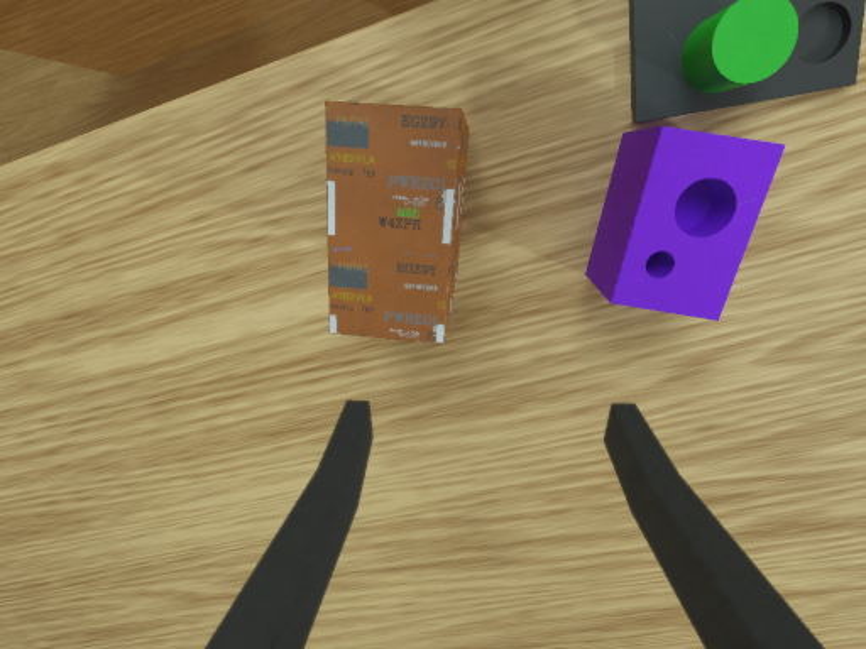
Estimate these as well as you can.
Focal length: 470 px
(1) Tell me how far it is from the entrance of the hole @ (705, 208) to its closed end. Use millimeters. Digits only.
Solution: 31
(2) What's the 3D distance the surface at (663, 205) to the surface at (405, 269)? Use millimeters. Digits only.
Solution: 167
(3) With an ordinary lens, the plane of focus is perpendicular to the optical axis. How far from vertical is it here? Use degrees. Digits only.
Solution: 70
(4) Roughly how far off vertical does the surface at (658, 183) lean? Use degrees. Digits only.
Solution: 90
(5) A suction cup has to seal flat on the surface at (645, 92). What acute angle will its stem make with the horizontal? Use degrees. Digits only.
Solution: 90
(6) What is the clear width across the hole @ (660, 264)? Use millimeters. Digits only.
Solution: 18
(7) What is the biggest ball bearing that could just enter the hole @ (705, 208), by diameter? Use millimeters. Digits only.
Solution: 35
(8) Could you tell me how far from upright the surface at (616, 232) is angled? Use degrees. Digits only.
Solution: 0
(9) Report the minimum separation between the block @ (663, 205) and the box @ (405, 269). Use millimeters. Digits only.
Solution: 104
